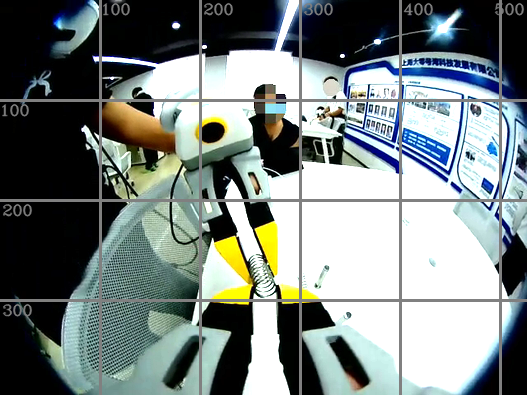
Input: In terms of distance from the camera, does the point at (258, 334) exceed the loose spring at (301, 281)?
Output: nope
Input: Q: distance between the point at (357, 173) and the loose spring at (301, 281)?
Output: about 712 mm
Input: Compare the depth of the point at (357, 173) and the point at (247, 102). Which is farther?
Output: the point at (247, 102)
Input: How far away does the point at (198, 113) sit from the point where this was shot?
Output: about 118 mm
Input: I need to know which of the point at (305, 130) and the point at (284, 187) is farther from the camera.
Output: the point at (305, 130)
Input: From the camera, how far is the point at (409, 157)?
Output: about 1905 mm
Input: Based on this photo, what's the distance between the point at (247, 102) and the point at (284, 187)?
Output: about 4309 mm
